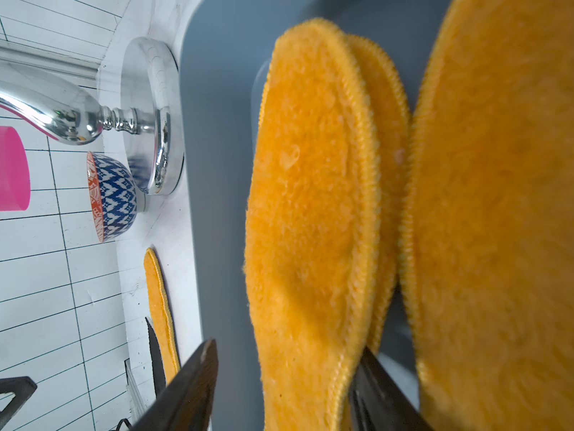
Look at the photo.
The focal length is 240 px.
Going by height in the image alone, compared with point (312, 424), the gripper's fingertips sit higher.
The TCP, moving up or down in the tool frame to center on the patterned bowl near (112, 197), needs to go 2.8 cm down.
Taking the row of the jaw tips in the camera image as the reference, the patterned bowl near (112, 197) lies above it.
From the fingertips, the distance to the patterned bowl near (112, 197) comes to 30.6 cm.
